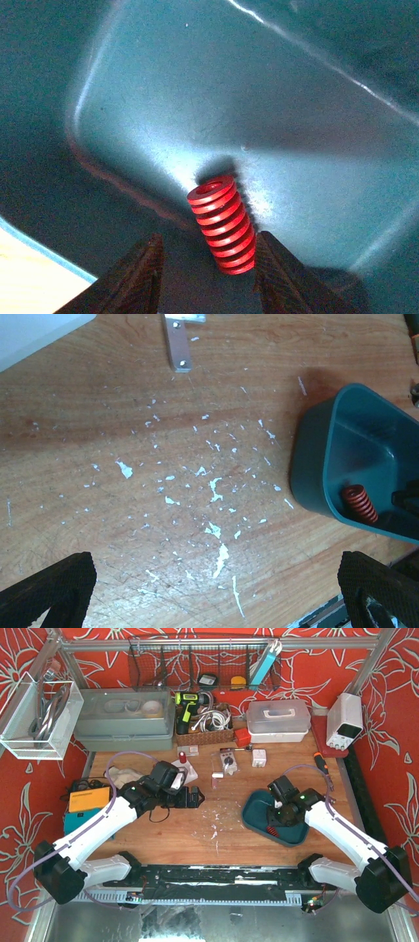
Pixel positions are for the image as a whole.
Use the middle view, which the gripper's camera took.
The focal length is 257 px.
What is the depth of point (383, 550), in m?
0.408
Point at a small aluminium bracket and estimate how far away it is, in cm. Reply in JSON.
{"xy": [176, 340], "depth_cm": 25.6}
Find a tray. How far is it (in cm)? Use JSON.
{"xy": [314, 464], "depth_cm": 27.9}
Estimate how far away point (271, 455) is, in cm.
31.4
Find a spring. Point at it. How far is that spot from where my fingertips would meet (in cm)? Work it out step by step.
Where the fingertips would meet: at (216, 563), depth ~ 9.5 cm
Spring: at (358, 502), depth ~ 34.3 cm
Ahead = object depth - fingertip depth = 34.3 - 9.5 = 24.8 cm
Right of the fingertips ~ 19.5 cm
Down from the fingertips ~ 0.5 cm
Distance = sqrt(ahead**2 + right**2 + down**2) = sqrt(24.8**2 + 19.5**2 + 0.5**2) = 31.6 cm
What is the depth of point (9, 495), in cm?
19.7
